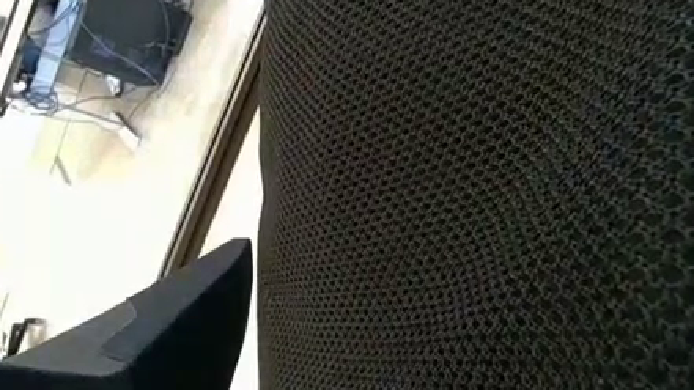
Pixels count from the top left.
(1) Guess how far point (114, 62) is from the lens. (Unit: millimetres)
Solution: The camera is 2773 millimetres from point (114, 62).
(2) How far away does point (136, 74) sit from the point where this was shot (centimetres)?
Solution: The camera is 284 centimetres from point (136, 74).
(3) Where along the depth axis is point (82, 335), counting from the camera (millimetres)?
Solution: Around 64 millimetres.
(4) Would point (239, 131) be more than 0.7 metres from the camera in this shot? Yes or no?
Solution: No.
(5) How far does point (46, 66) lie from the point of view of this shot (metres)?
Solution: Somewhere near 2.89 metres.
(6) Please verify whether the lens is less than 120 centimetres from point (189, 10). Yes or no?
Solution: No.
